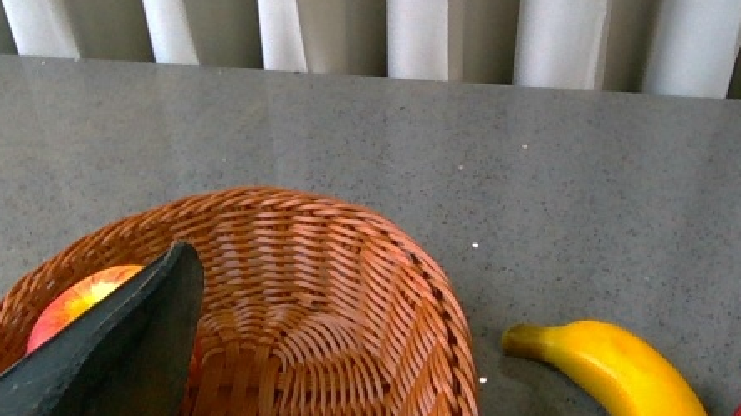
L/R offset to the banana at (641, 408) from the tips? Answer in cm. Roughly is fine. 11 centimetres right.
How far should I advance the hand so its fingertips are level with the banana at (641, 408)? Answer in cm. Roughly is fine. 14 centimetres.
